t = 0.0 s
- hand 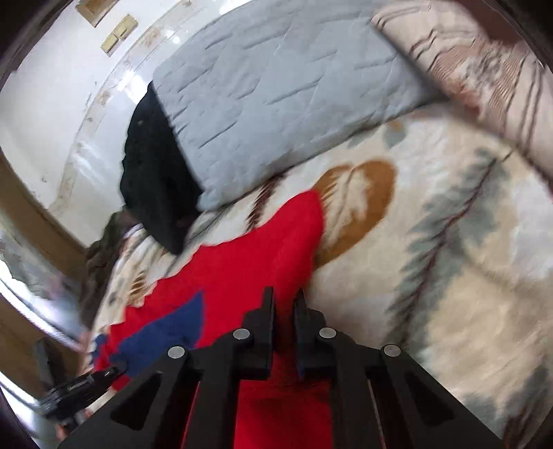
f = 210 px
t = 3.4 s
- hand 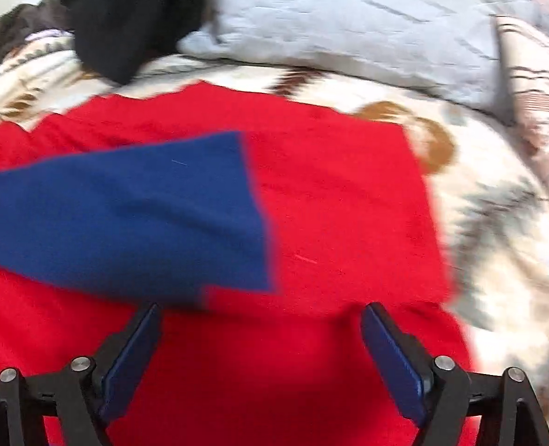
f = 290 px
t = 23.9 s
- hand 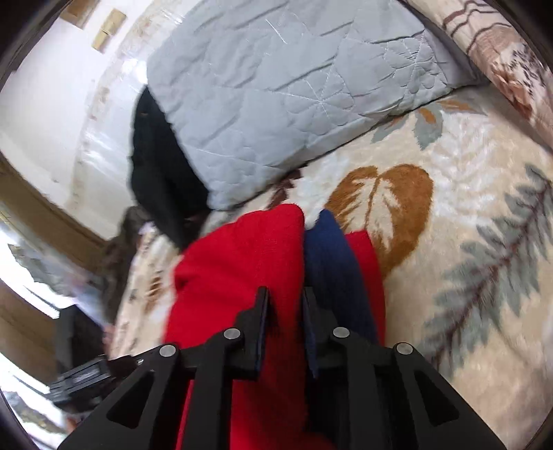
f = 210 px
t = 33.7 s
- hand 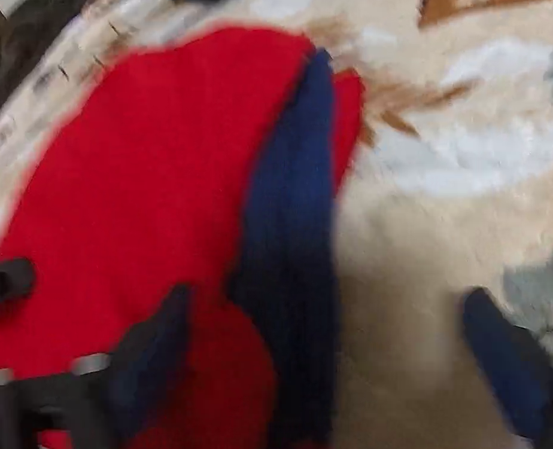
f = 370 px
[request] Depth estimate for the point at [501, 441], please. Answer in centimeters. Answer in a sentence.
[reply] That's 8.6 cm.
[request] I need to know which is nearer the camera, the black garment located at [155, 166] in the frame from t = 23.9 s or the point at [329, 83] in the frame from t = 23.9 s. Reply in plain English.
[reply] The point at [329, 83] in the frame from t = 23.9 s, by the look of it.
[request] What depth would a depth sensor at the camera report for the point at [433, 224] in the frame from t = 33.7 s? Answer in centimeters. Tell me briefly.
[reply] Estimated at 13.5 cm.
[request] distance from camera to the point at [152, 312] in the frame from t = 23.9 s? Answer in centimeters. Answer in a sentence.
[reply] That's 37.2 cm.
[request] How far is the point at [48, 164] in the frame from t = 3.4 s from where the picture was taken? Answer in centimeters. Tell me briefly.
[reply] Roughly 15.9 cm from the viewpoint.
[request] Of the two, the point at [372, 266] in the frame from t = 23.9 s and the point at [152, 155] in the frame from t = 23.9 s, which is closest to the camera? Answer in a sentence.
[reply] The point at [372, 266] in the frame from t = 23.9 s is closer to the camera.
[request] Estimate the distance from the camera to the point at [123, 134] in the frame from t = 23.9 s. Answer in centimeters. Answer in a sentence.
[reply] The camera is 107.4 cm from the point at [123, 134] in the frame from t = 23.9 s.
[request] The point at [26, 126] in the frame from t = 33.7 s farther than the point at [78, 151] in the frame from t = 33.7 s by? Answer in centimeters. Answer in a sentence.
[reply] The point at [26, 126] in the frame from t = 33.7 s is farther by 26.1 cm.
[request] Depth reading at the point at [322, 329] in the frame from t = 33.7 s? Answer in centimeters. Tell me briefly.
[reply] Depth: 11.9 cm.
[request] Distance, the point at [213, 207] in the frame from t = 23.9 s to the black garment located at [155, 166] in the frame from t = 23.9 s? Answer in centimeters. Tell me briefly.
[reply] approx 13.3 cm
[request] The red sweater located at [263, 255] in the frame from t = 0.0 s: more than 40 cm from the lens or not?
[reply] No
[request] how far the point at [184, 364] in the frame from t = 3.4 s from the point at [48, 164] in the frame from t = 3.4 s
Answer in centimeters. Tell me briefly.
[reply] ~17.3 cm
